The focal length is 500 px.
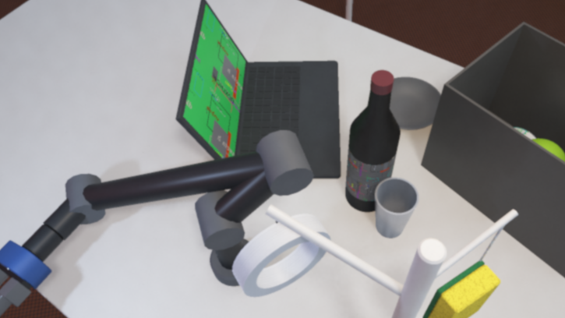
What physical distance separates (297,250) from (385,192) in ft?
1.004

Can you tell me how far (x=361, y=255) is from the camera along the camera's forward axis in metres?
0.844

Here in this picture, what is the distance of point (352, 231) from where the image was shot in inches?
34.28

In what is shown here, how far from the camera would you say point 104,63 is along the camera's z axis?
3.770 ft

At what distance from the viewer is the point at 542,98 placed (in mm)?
878

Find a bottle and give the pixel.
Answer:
[372,145]

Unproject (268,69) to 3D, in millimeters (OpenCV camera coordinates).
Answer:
(-30, -193, 1086)

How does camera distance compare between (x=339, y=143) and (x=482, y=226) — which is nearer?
(x=482, y=226)

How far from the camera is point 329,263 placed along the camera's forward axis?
0.839 m

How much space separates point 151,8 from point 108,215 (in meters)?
0.582

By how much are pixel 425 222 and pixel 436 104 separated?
258mm

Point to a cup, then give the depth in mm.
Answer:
(394,201), 849 mm

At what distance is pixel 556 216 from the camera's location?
73.3 centimetres

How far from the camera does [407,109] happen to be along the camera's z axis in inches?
39.79

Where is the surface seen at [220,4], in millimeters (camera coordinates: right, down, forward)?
(-153, -384, 1243)

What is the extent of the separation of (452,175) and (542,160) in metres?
0.199

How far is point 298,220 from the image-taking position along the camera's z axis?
1.645ft

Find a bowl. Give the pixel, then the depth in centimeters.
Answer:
[414,103], 101.9 centimeters
